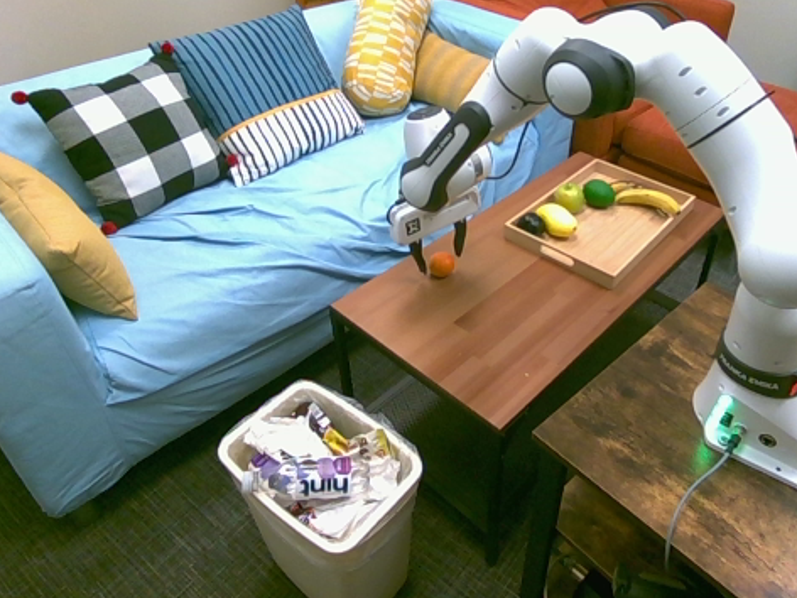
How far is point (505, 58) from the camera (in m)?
0.981
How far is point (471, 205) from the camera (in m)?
1.366
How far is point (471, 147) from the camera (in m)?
1.036
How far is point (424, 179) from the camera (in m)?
1.111
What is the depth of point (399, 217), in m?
1.272
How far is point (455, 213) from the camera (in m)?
1.349
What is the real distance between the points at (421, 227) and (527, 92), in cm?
42.5
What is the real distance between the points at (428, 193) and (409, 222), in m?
0.186
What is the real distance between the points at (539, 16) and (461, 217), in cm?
52.6
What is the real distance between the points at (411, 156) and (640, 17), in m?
0.509
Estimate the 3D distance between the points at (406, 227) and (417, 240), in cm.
5.4
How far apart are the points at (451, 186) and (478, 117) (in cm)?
15.8
